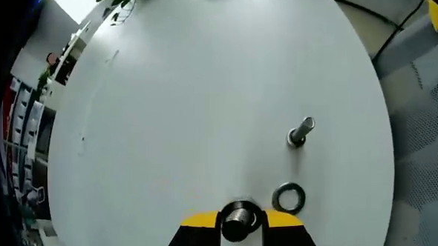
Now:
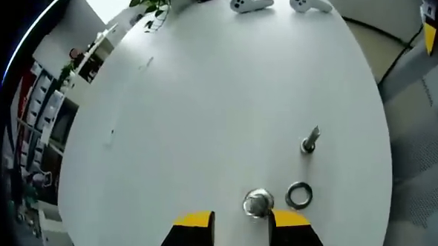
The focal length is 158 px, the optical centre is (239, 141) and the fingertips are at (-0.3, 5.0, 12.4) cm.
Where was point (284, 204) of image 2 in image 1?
[273, 209]
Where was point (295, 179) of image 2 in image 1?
[283, 178]
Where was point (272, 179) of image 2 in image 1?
[257, 180]
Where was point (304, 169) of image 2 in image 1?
[292, 165]
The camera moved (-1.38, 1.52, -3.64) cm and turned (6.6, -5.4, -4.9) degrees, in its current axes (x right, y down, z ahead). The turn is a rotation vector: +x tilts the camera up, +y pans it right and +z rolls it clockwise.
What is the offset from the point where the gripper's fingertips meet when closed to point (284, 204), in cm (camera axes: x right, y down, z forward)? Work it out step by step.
In image 1: (273, 209)
Lens distortion: small
With the camera's turn undone = (273, 209) rotated by (-6.6, 5.4, 4.9) degrees = (284, 237)
Disparity in y = 237 − 204 = 33 px
Pixels from centre = 237 − 141 = 96 px
Depth = (focal length × move down − pixels from centre × move ahead) ÷ disparity = (158 × 1.52 − 96 × (-3.64)) ÷ 33 = (240.16 − (-349.44)) ÷ 33 = 589.6 ÷ 33 = 17.9 cm
Right of the camera ≈ 5.7 cm
Down from the camera ≈ 7.9 cm
From the fingertips = (right, down, depth) − fingertips = (5.7, 7.9, 17.9) − (-0.3, 5.0, 12.4) = (6.0, 2.9, 5.5) cm
Between the fingers? no
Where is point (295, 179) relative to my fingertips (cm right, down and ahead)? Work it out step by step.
In image 1: (283, 178)
Lens distortion: small
With the camera's turn undone = (283, 178) rotated by (-6.6, 5.4, 4.9) degrees = (297, 204)
Disparity in y = 204 − 179 = 25 px
Pixels from centre = 204 − 141 = 63 px
Depth = (focal length × move down − pixels from centre × move ahead) ÷ disparity = (158 × 1.52 − 63 × (-3.64)) ÷ 25 = (240.16 − (-229.32)) ÷ 25 = 469.48 ÷ 25 = 18.8 cm
Right of the camera ≈ 7.2 cm
Down from the camera ≈ 4.9 cm
From the fingertips = (right, down, depth) − fingertips = (7.2, 4.9, 18.8) − (-0.3, 5.0, 12.4) = (7.5, -0.1, 6.4) cm
Between the fingers? no
